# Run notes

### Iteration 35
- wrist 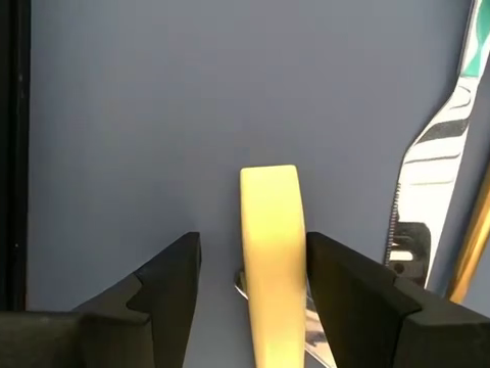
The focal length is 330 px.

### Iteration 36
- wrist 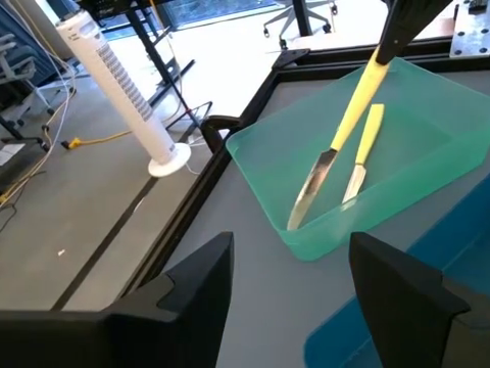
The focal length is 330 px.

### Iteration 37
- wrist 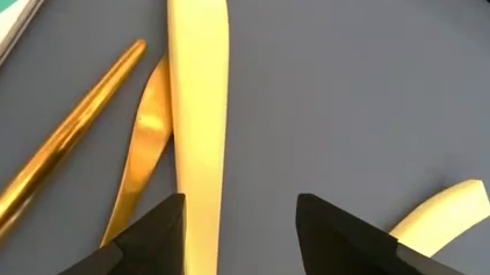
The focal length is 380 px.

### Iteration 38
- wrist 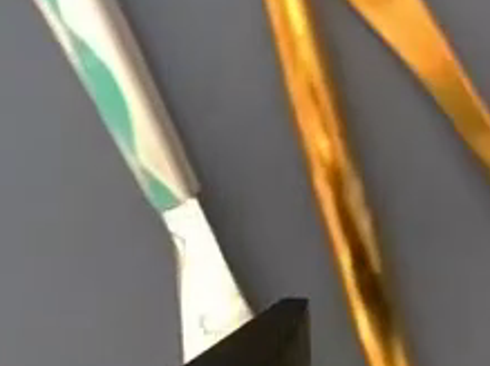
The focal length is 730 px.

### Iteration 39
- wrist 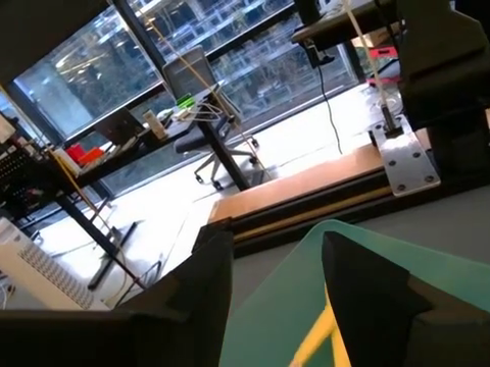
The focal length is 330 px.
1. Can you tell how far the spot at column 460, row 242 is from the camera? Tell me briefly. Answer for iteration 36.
The depth is 0.275 m.
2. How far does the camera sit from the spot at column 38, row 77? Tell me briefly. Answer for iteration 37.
Looks like 0.103 m.
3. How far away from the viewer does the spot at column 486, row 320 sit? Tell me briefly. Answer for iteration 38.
The depth is 0.120 m.
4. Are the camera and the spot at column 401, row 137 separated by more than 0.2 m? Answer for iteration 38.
No.
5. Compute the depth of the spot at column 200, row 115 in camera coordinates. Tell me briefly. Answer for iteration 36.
Approximately 2.383 m.
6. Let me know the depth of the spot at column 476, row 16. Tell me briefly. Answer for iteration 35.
Estimated at 0.117 m.
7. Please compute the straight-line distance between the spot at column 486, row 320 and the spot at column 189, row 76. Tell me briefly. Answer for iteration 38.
Looks like 0.065 m.
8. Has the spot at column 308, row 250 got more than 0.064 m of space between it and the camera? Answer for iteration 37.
Yes.
